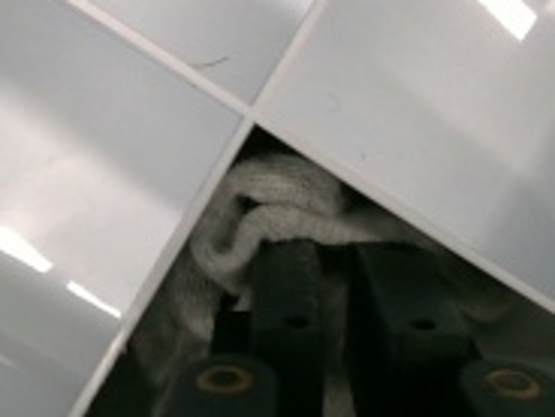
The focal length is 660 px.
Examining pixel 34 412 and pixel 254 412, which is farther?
pixel 34 412

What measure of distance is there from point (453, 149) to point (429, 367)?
71 millimetres

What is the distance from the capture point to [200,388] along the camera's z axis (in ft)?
0.222

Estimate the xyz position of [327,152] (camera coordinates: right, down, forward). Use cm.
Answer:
(1.0, -1.1, 13.3)

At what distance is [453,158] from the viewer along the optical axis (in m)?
0.134

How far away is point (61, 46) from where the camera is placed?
128mm

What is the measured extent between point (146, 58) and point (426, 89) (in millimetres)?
55

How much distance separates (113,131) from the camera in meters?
0.131

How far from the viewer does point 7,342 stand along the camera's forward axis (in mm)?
136

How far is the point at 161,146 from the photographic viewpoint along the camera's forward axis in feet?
0.433

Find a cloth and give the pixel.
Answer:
(242, 216)

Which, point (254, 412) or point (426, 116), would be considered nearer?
point (254, 412)

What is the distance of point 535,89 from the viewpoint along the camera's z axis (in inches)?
5.24

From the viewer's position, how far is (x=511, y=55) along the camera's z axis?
0.132 m

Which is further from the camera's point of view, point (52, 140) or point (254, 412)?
point (52, 140)

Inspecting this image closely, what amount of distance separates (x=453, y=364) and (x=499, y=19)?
83mm

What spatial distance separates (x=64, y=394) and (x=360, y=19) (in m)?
0.097

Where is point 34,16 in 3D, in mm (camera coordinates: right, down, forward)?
(-46, -36, 127)
